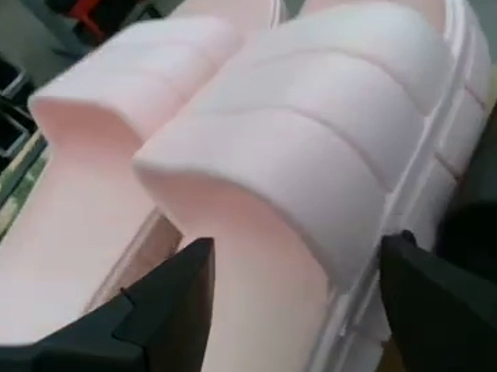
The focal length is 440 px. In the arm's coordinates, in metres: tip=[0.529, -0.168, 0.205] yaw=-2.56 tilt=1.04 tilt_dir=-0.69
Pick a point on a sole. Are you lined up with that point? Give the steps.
Sole: pixel (358, 272)
Where the gripper would land if it went straight down: (315, 275)
Gap right in the picture: about 0.012 m
Gap up in the picture: about 0.000 m
Picture right, in the arm's axes = (cos(yaw), sin(yaw)) = (cos(-2.56), sin(-2.56)) = (-0.836, -0.549)
Picture up, in the arm's axes = (-sin(yaw), cos(yaw)) = (0.549, -0.836)
Move = gap right * picture right + gap up * picture up = 0.012 * (-0.836, -0.549) + 0.000 * (0.549, -0.836) = (-0.010, -0.007) m
New position = tip + move = (0.529, -0.168) + (-0.010, -0.007) = (0.519, -0.175) m
Distance to move = sqrt((-0.010)^2 + (-0.007)^2) = 0.012 m
Lined up (within 0.02 m)? 0.012 < 0.02, so yes
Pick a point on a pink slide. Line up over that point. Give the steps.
Pink slide: pixel (318, 137)
Where the gripper would land if it went straight down: (315, 275)
Gap right in the picture: about 0.010 m
Gap up in the picture: about 0.030 m
Picture right, in the arm's axes = (cos(yaw), sin(yaw)) = (cos(-2.56), sin(-2.56)) = (-0.836, -0.549)
Picture up, in the arm's axes = (-sin(yaw), cos(yaw)) = (0.549, -0.836)
Move = gap right * picture right + gap up * picture up = 0.010 * (-0.836, -0.549) + 0.030 * (0.549, -0.836) = (0.008, -0.031) m
New position = tip + move = (0.529, -0.168) + (0.008, -0.031) = (0.537, -0.199) m
Distance to move = sqrt(0.008^2 + (-0.031)^2) = 0.032 m
Already lined up (within 0.02 m)? 0.032 >= 0.02, so no
